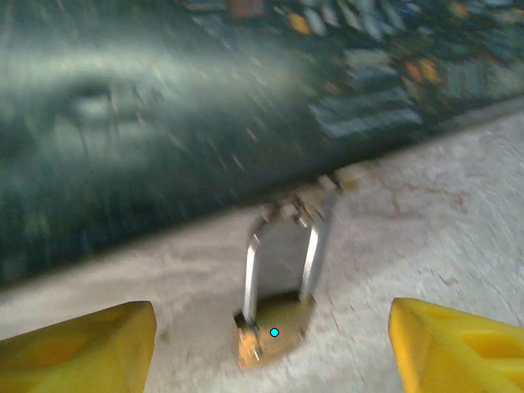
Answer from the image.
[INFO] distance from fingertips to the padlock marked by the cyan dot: 0.02 m
